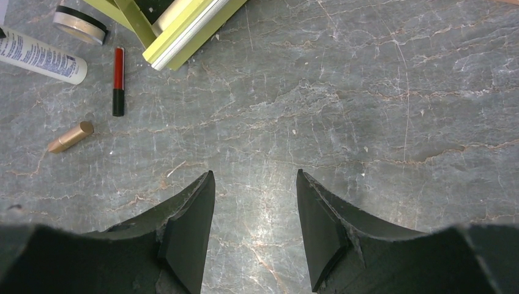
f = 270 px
<question>If the round compact @ (73, 21) were pushed to the left in the image, would it end up nearer the photo's centre?</question>
<answer>no</answer>
<question>Seen from the wrist camera, if the tan tube @ (78, 133) were carried over to a box held by the gripper, which way would the tan tube @ (78, 133) move, right or left?</question>
<answer>right</answer>
<question>Is the tan tube @ (78, 133) in the direction the gripper goes when it moves left in the camera image?</question>
<answer>yes</answer>
